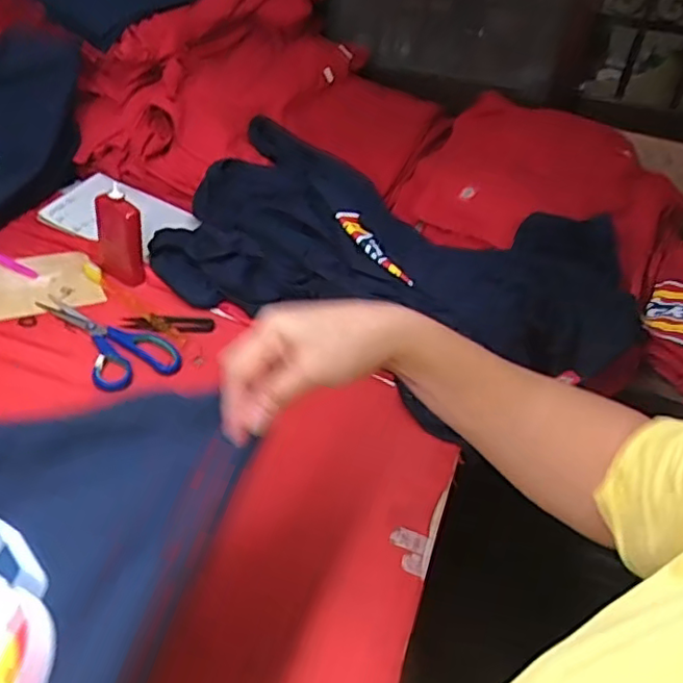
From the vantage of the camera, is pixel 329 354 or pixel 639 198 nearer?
pixel 329 354

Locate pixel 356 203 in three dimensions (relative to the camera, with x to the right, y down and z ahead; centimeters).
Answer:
(1.9, -17.0, 79.3)

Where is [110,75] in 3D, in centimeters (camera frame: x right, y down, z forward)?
(-30.7, -35.4, 85.6)

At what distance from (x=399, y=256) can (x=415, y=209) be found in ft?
0.57

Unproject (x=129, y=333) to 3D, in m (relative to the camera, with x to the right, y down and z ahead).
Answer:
(-0.230, -0.008, 0.699)

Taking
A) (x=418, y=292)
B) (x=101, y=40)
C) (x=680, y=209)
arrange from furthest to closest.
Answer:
(x=101, y=40) → (x=680, y=209) → (x=418, y=292)

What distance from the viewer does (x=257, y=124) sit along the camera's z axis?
905 mm

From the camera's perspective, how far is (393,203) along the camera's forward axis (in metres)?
0.93

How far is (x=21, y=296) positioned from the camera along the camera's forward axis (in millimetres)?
727

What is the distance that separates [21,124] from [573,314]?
0.73 meters

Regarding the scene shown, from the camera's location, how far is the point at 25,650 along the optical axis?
0.33 metres

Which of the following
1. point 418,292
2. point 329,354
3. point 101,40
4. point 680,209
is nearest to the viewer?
point 329,354

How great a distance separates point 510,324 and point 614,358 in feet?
0.56

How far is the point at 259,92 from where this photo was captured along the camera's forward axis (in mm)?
1092

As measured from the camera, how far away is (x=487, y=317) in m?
0.74

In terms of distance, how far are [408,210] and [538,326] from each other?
26.1cm

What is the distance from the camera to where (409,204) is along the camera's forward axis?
913 millimetres

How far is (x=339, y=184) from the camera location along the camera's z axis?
81.2 cm

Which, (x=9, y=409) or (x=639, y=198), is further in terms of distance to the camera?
(x=639, y=198)

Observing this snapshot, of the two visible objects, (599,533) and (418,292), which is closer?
(599,533)

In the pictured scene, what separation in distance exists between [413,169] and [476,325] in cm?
32.4

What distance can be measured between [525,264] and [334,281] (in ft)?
0.75

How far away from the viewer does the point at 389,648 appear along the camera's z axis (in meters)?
0.49
